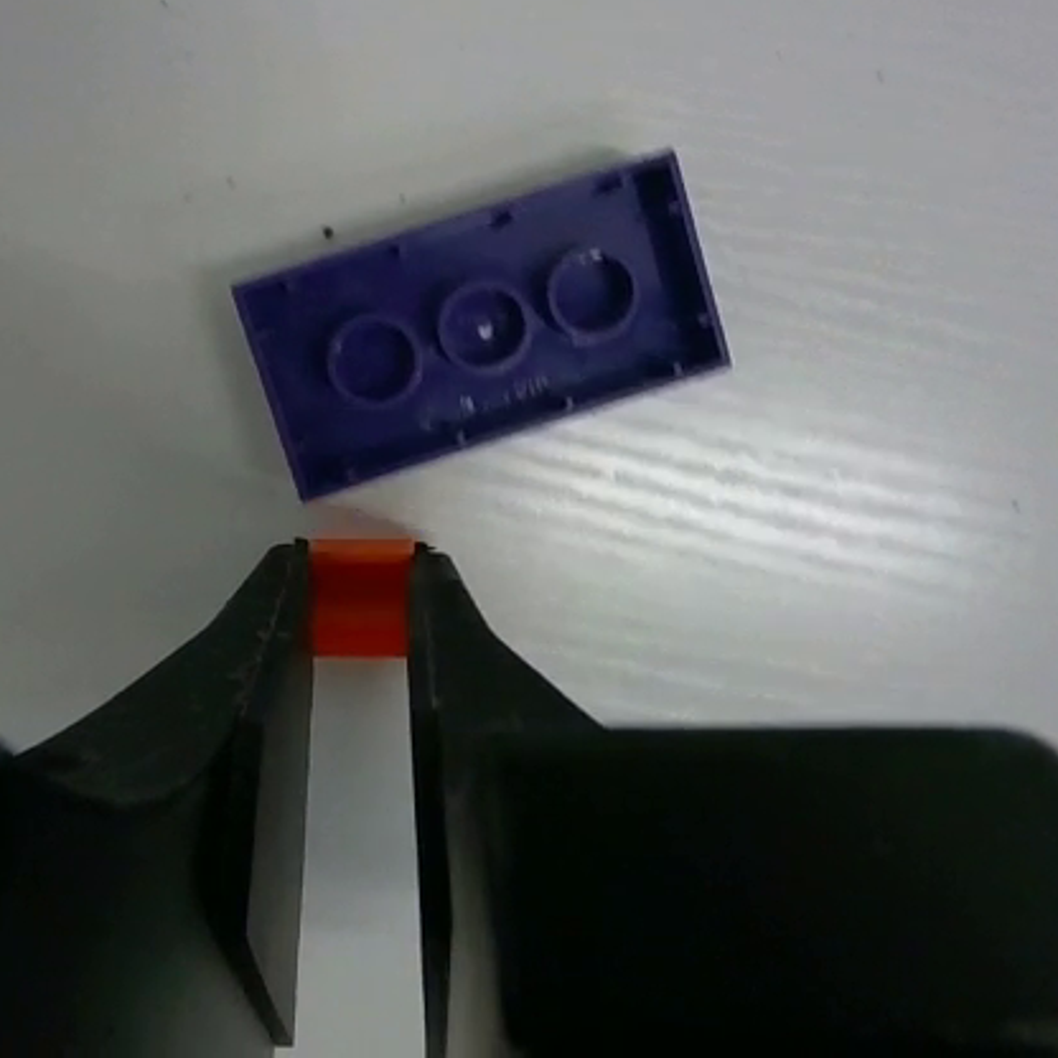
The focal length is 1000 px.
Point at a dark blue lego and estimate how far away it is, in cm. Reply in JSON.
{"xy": [425, 344], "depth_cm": 14.0}
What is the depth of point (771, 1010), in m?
0.029
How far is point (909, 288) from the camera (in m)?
0.151
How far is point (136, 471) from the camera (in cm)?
14.6
